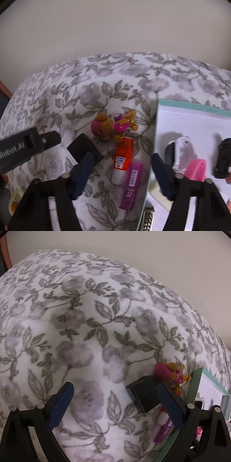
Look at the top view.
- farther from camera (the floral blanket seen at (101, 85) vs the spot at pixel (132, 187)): floral blanket seen at (101, 85)
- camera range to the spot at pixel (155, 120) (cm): 19
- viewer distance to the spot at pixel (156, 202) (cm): 12
